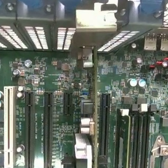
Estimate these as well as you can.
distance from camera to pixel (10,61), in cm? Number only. 21.7
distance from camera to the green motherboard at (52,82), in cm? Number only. 22.3
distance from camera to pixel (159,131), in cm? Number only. 23.8
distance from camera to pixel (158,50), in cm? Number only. 23.6
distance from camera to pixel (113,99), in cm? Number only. 23.1
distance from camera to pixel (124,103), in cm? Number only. 22.9
